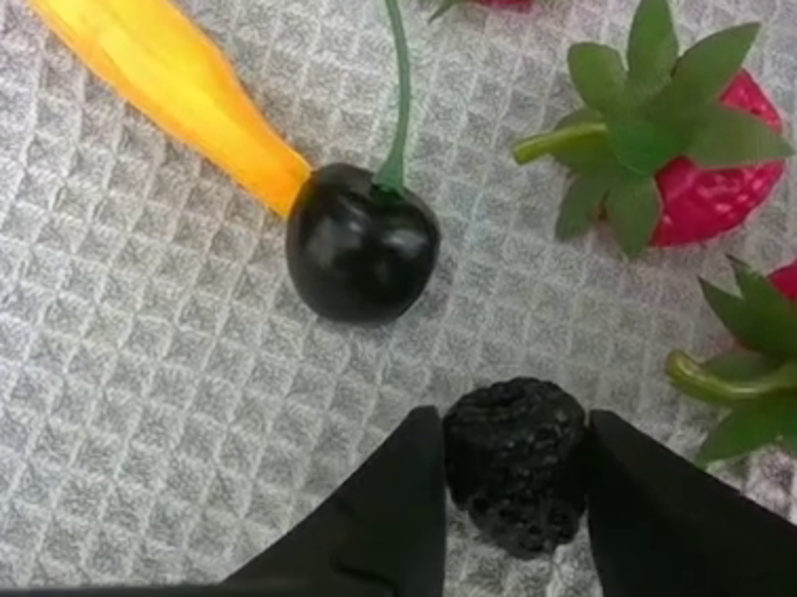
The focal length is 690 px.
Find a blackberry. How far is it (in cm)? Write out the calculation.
Position in the image: (517, 420)
Edge pixels: (514, 378), (514, 555)
Apparent span = 555 - 378 = 177 px
Physical span ≈ 2.5 cm
Depth = focal length * physical span / apparent span = 690 * 2.5 / 177 = 9.7 cm
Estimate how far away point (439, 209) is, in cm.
11.9
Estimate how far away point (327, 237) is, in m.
0.102
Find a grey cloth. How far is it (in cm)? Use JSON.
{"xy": [85, 410], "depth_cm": 10.9}
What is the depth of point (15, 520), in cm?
10.5
